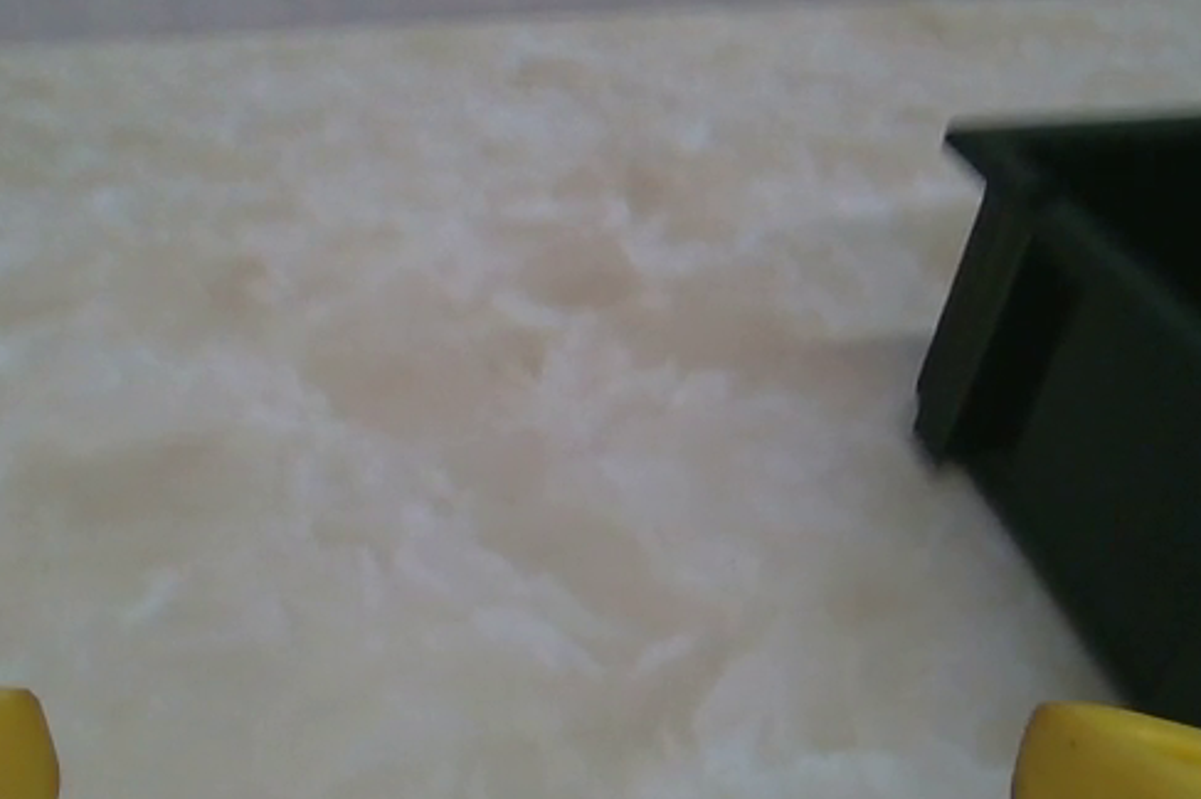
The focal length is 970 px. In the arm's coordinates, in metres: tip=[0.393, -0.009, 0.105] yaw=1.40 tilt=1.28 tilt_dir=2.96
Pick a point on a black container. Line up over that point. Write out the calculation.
Black container: at (1125, 378)
Going straight down, the gripper lands: below the picture
Gap right in the picture ~ 0.117 m
Gap up in the picture ~ 0.095 m
Picture right, in the arm's axes = (cos(yaw), sin(yaw)) = (cos(1.40), sin(1.40)) = (0.170, 0.985)
Picture up, in the arm's axes = (-sin(yaw), cos(yaw)) = (-0.985, 0.170)
Move = gap right * picture right + gap up * picture up = 0.117 * (0.170, 0.985) + 0.095 * (-0.985, 0.170) = (-0.074, 0.131) m
Target = tip + move = (0.393, -0.009) + (-0.074, 0.131) = (0.319, 0.122) m
Length of the move = sqrt((-0.074)**2 + 0.131**2) = 0.150 m
Lined up to begin with (within 0.02 m)? 0.150 >= 0.02, so no
